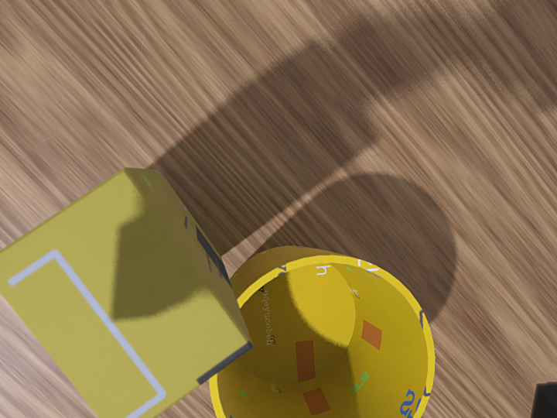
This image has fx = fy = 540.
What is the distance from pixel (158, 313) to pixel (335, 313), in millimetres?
201
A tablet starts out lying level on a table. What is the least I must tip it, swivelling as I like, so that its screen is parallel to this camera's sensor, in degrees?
10
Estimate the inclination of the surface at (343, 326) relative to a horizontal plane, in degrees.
0
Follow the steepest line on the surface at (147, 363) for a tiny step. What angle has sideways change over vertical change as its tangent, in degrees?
90
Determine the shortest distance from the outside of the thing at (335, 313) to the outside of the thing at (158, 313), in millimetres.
4
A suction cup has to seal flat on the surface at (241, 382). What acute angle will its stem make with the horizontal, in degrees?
6
